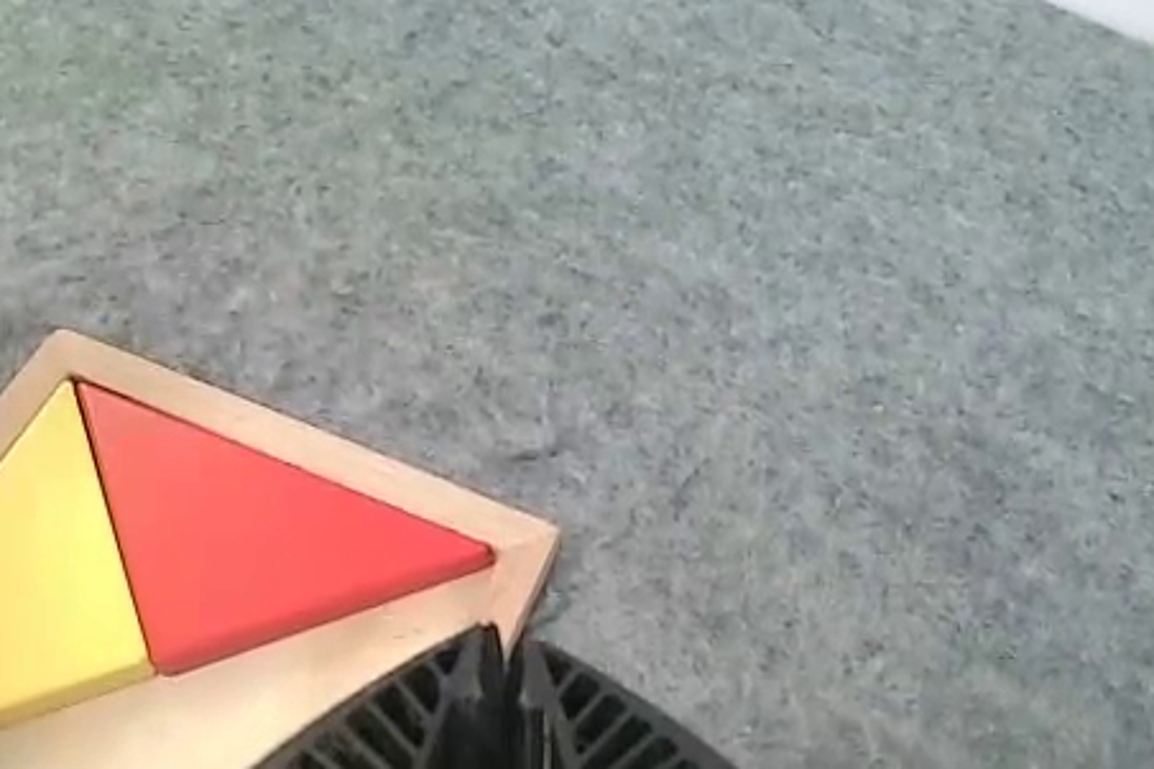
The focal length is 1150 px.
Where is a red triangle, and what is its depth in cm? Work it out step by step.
Location: (246, 548)
Edge pixels: (208, 662), (287, 465)
Size in the image = sqrt((287 - 208)**2 + (662 - 465)**2) = 212 px
Real size ~ 4.4 cm
Distance = focal length * real size / size in the image = 1150 * 4.4 / 212 = 23.9 cm
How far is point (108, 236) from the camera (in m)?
0.278
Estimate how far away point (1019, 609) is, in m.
0.256
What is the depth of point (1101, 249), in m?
0.312
